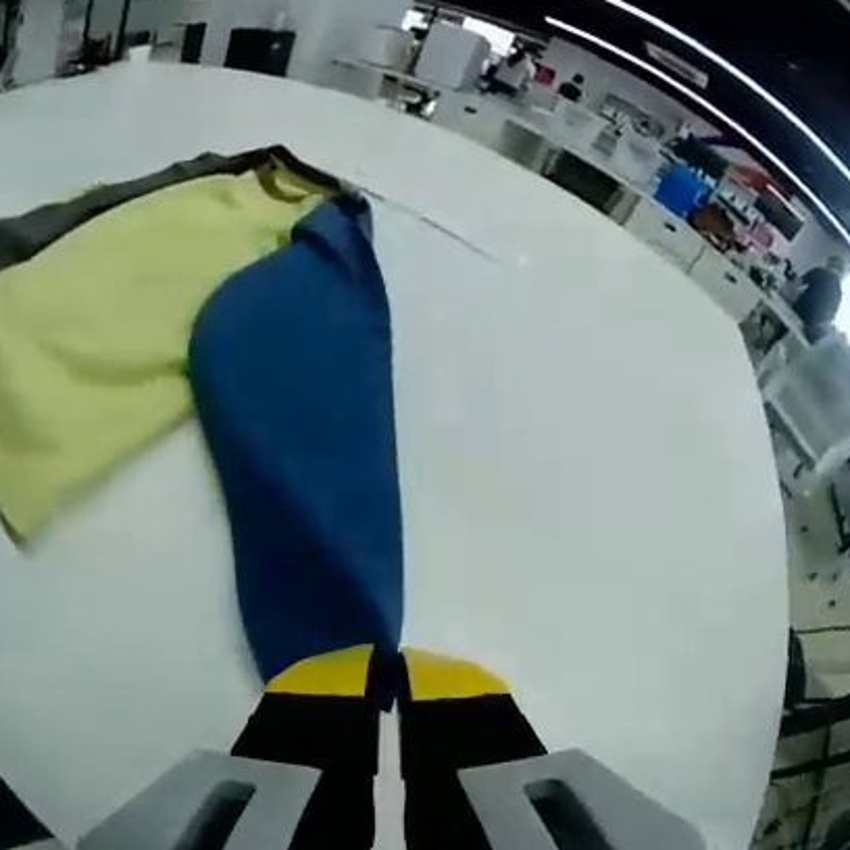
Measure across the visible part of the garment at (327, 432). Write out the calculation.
True size ≈ 9.9 cm
Opposite edges: (214, 456), (392, 420)
Apparent size = √((392 − 214)² + (456 − 420)²) = 182 px
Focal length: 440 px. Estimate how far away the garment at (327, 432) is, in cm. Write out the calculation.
Depth = focal length × true size / apparent size = 440 × 9.9 / 182 = 23.9 cm
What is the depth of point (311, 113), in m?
0.67
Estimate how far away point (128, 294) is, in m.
0.25
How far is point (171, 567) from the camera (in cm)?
17.5
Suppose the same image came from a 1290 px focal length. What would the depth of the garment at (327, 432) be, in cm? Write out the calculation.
Depth = focal length × true size / apparent size = 1290 × 9.9 / 182 = 70.2 cm
